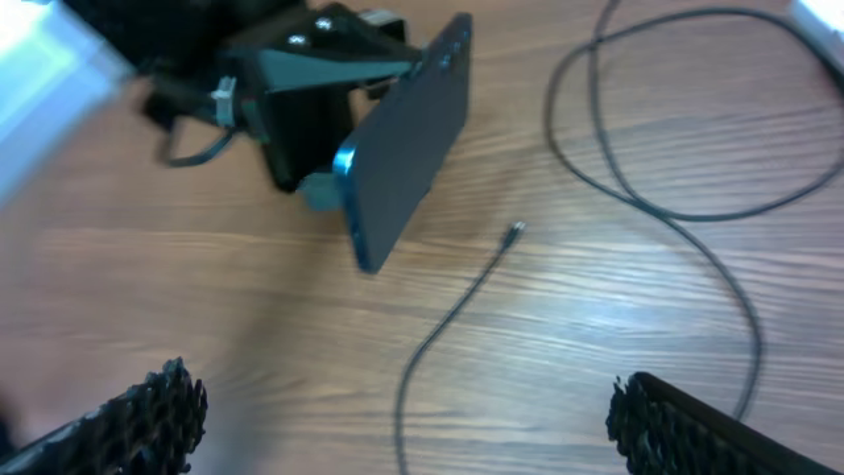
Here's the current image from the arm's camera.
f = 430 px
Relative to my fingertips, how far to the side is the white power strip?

32.1 cm to the right

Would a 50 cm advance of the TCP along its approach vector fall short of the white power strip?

no

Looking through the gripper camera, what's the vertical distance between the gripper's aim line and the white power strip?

7.6 cm up

